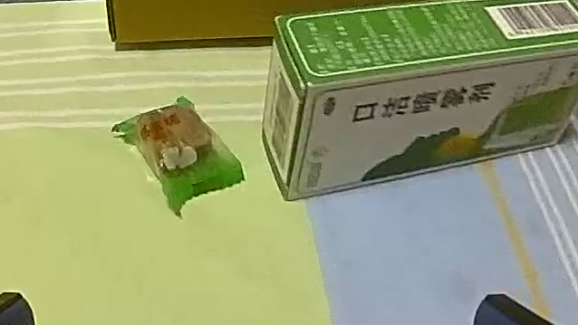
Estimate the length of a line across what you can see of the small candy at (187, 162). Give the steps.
True size ≈ 3.3 cm
Edges: (149, 112), (210, 191)
Size in the image = sqrt((210 - 149)^2 + (191 - 112)^2) = 100 px
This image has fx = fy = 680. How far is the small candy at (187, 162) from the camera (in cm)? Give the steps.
Distance from the camera = focal length * true size / size in the image = 680 * 3.3 / 100 = 22.4 cm
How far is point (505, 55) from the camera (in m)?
0.20
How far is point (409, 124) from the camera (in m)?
0.21
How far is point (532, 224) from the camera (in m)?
0.23
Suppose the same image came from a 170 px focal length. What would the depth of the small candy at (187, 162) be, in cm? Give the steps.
Distance from the camera = focal length * true size / size in the image = 170 * 3.3 / 100 = 5.6 cm
